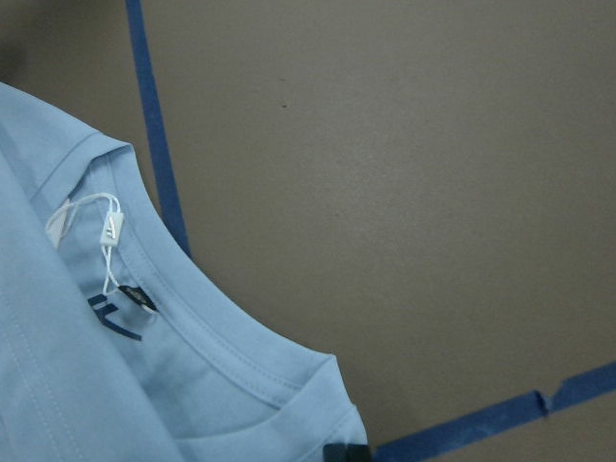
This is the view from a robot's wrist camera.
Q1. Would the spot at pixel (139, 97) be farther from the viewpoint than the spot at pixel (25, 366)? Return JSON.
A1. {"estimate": true}

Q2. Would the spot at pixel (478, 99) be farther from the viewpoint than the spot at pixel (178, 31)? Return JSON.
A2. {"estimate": false}

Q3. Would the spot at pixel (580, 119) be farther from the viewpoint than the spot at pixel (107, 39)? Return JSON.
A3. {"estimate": false}

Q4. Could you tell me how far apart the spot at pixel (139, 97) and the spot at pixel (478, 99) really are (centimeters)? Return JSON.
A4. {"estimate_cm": 19.8}

